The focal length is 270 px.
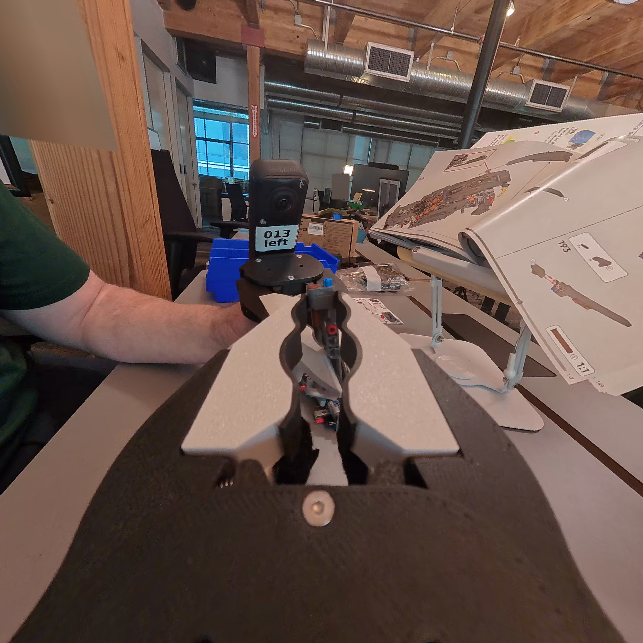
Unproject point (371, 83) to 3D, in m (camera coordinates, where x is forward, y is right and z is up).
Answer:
(4.160, 0.777, 3.669)

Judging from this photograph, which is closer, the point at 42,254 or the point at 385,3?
the point at 42,254

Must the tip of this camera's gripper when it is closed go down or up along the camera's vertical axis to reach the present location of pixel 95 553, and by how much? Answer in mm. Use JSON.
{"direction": "down", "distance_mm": 55}

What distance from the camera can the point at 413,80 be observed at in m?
4.042

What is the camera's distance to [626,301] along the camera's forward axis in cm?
23.4

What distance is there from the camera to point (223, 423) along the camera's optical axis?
6.9 cm

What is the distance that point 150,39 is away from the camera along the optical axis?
135.37 inches

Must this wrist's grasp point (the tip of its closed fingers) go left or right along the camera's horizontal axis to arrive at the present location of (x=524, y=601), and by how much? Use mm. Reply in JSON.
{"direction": "right", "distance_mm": 29}

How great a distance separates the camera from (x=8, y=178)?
1.914ft

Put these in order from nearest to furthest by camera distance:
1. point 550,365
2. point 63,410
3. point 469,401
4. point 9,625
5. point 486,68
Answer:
point 469,401, point 9,625, point 63,410, point 550,365, point 486,68

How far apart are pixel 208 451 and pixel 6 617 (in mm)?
236

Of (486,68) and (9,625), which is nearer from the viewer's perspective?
(9,625)

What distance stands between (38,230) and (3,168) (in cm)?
51.8

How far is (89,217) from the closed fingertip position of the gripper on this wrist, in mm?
760

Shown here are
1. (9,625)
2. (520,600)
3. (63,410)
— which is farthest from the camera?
(63,410)

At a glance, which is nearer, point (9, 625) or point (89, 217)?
point (9, 625)

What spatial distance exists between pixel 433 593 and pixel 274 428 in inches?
1.65

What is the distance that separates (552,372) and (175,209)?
59.53 inches

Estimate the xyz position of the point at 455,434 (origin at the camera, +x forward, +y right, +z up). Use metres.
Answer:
(0.067, 0.033, -0.028)

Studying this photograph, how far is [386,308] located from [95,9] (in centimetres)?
81.4

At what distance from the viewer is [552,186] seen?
0.293m

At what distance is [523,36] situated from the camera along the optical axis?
379.1 cm

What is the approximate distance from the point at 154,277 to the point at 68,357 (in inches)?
15.03

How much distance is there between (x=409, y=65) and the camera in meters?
3.868

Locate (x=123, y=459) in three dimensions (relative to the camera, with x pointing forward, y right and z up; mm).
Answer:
(60, -44, -31)

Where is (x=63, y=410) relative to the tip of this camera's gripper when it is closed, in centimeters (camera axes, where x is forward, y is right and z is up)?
(20.9, -34.6, -13.4)

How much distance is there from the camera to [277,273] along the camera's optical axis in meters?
0.237
